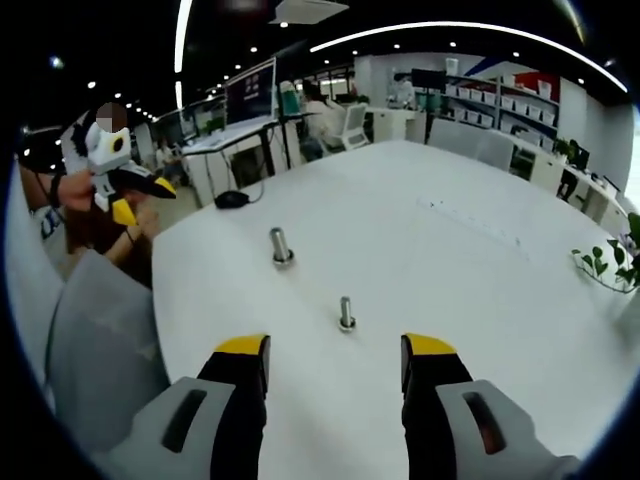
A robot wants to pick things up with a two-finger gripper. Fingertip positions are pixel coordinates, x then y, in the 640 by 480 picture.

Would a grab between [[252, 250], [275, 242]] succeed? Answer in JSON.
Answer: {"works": false, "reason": "finger_hits_object"}

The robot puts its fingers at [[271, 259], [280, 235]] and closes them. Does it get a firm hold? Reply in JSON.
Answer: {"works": true}

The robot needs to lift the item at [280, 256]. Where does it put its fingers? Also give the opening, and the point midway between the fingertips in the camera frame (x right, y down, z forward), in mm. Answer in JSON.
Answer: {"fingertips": [[268, 250], [292, 242]], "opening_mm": 38, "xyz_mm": [-71, 5, 317]}

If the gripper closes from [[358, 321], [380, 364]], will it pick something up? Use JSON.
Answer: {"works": false, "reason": "misses"}

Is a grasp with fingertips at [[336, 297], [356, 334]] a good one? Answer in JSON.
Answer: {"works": true}

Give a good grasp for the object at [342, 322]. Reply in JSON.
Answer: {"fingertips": [[339, 329], [352, 301]]}

